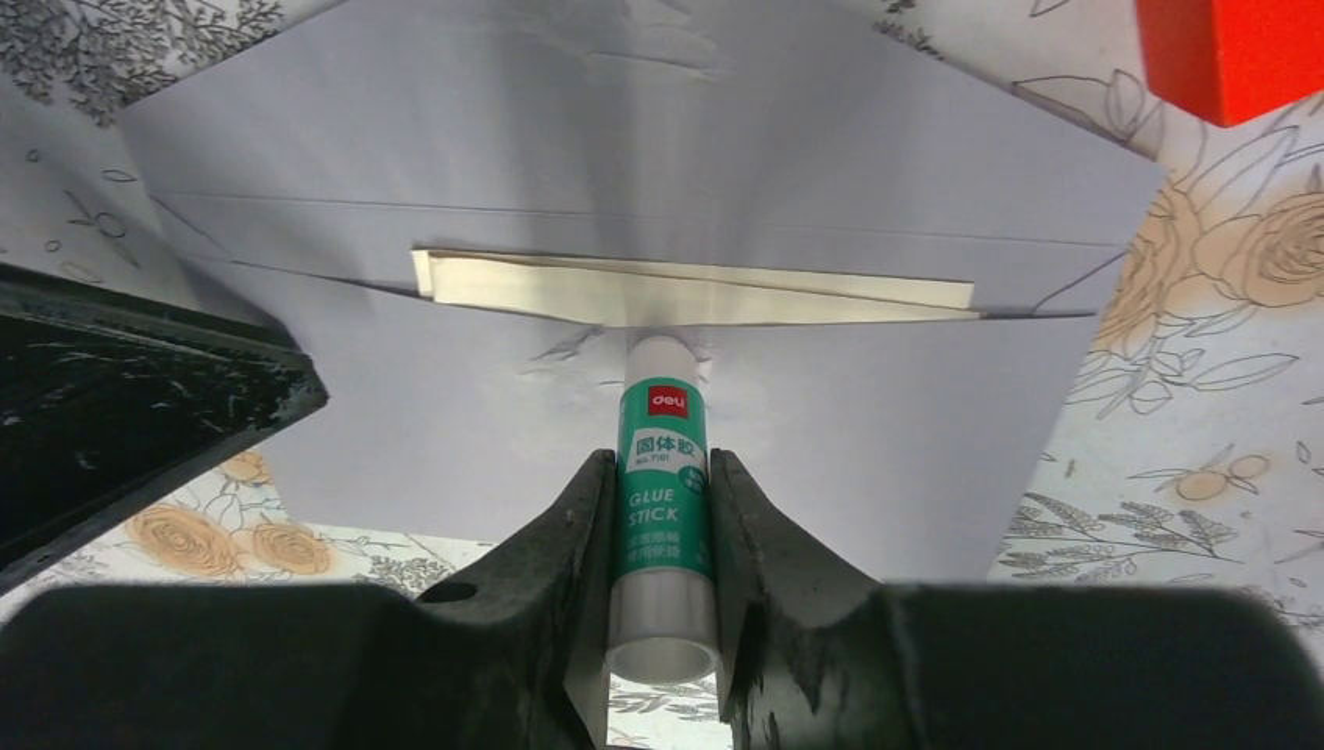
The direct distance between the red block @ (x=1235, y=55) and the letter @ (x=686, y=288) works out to 10.2 centimetres.
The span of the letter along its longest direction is 13.3 centimetres.
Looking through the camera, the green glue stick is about 13.0 centimetres away.
